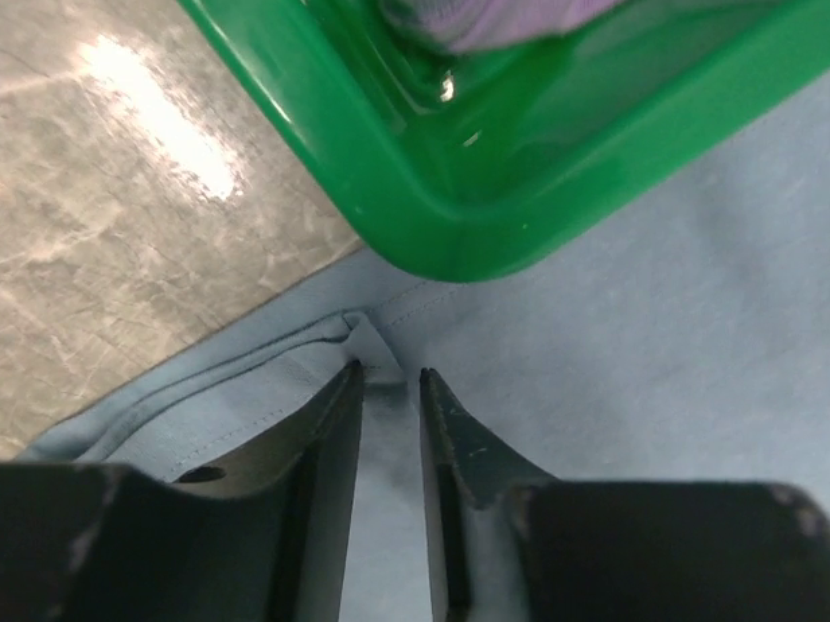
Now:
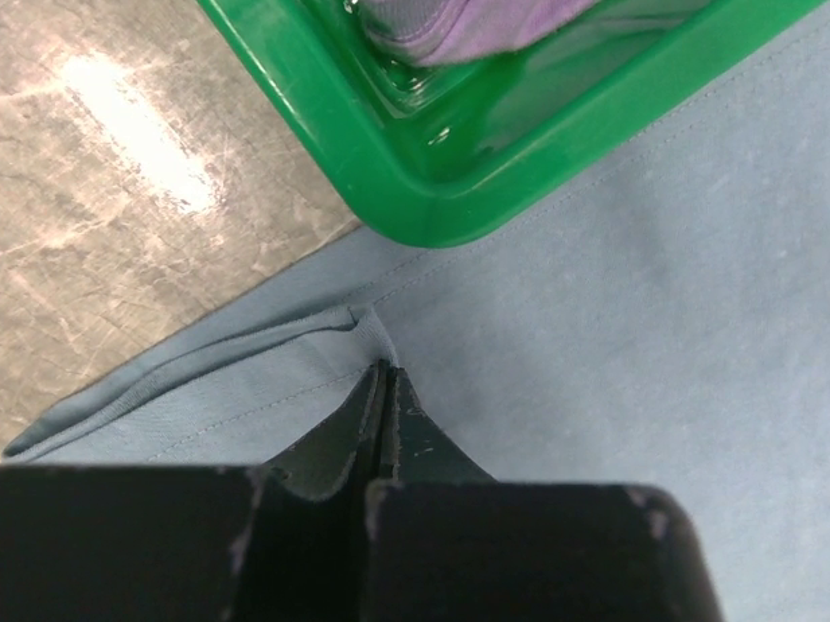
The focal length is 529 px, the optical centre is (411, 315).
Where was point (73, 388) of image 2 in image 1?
[69, 410]
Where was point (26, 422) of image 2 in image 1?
[21, 444]
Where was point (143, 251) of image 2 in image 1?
[138, 264]
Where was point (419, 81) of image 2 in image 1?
[446, 71]
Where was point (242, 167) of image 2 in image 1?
[245, 171]
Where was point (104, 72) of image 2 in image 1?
[88, 65]
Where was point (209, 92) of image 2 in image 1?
[206, 86]
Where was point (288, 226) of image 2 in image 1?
[298, 237]
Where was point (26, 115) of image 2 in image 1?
[4, 115]
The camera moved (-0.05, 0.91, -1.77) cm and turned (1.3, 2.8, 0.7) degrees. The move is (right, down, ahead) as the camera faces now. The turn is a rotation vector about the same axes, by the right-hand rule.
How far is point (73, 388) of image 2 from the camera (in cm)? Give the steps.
Match in image 1: (69, 410)
Lens distortion: small
With the camera's turn undone = (69, 410) rotated by (-1.3, -2.8, -0.7) degrees = (31, 430)
Parallax in x = 31 − 73 = -42 px
Pixels from centre = 31 − 411 = -380 px
Depth = (focal length × move right − pixels from centre × move ahead) / parallax = (529 × (-0.05) − (-380) × (-1.77)) / (-42) = (-26.45 − 672.6) / (-42) = -699.05 / (-42) = 16.6 cm
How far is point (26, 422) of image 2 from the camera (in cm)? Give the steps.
Match in image 1: (21, 444)
Lens distortion: small
With the camera's turn undone = (21, 444) rotated by (-1.3, -2.8, -0.7) degrees = (-21, 467)
Parallax in x = -21 − 26 = -47 px
Pixels from centre = -21 − 411 = -432 px
Depth = (focal length × move right − pixels from centre × move ahead) / parallax = (529 × (-0.05) − (-432) × (-1.77)) / (-47) = (-26.45 − 764.64) / (-47) = -791.09 / (-47) = 16.8 cm
